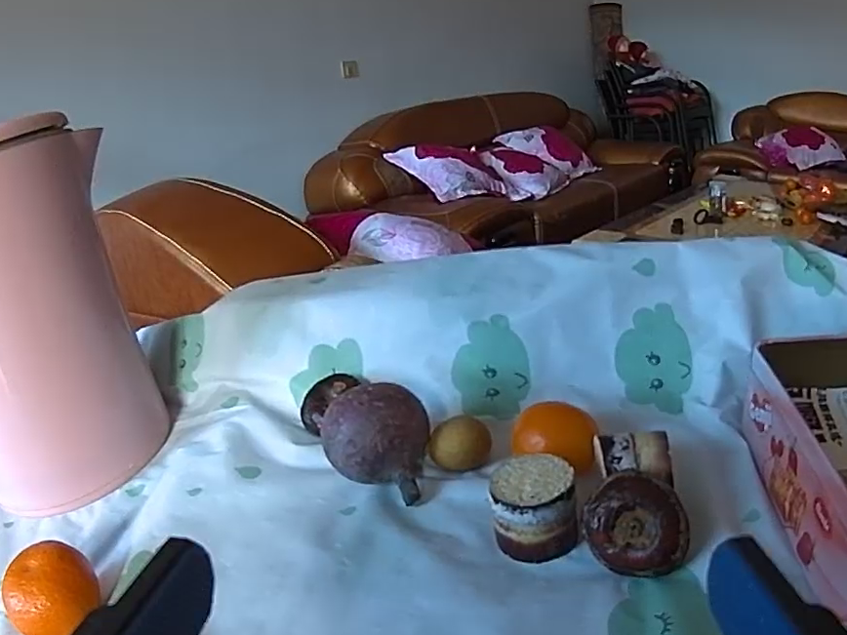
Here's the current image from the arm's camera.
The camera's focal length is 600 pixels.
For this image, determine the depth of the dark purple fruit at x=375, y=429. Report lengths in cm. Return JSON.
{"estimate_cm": 26.1}

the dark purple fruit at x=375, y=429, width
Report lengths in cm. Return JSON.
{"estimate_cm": 4.9}

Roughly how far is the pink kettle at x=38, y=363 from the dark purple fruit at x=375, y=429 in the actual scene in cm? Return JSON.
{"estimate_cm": 19.3}

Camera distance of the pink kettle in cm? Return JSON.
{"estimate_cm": 26.6}

